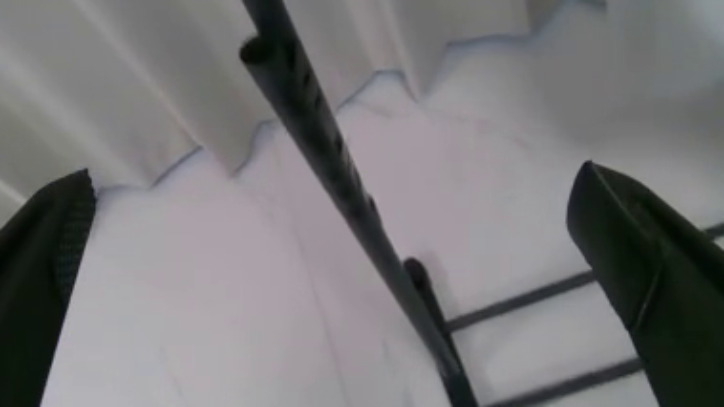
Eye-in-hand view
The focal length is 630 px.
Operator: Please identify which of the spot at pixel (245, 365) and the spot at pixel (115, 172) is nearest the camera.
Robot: The closer one is the spot at pixel (245, 365).
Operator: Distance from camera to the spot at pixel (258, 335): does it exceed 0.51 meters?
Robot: Yep
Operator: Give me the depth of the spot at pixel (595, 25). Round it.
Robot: Depth: 1.28 meters.
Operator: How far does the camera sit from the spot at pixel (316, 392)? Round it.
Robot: 1.05 meters, roughly.
